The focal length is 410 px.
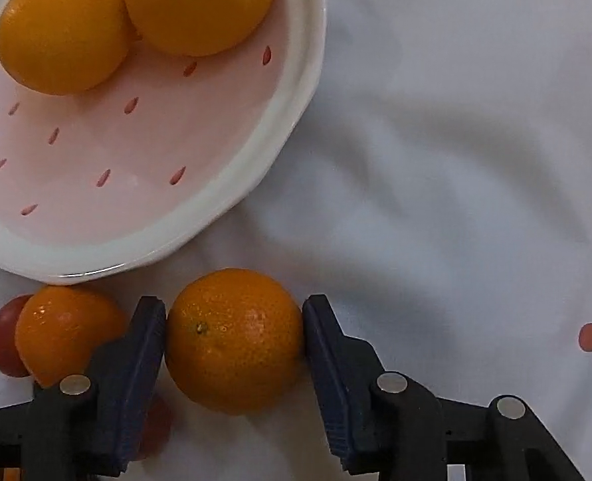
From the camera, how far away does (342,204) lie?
0.131 meters

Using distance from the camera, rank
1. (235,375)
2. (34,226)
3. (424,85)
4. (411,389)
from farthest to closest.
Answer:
(34,226) > (424,85) > (235,375) > (411,389)

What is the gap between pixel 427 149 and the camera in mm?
125

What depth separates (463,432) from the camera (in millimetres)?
73

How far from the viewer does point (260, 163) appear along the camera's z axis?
4.83 inches

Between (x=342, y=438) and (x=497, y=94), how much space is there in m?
0.112

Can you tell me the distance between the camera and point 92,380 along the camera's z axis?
75 mm

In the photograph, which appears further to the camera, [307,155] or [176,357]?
[307,155]

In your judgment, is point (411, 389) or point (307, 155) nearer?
point (411, 389)

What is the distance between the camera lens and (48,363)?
0.115 meters

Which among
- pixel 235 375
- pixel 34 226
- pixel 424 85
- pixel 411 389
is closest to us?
pixel 411 389

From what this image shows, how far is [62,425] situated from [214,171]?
0.098m

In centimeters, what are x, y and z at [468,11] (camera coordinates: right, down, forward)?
(6.6, -8.0, 12.3)

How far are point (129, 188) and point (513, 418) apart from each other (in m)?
0.151

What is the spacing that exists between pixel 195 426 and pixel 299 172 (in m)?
0.097

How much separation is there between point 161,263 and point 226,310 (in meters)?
0.046

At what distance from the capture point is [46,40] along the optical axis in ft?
0.385

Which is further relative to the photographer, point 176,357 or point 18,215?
point 18,215

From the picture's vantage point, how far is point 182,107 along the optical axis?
155 mm

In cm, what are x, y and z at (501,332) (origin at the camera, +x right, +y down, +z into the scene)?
(6.4, 2.9, 11.3)

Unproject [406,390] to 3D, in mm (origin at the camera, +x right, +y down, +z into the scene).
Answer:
(24, 31, 79)

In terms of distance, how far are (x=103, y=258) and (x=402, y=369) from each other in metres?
0.104

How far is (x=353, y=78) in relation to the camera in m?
0.133
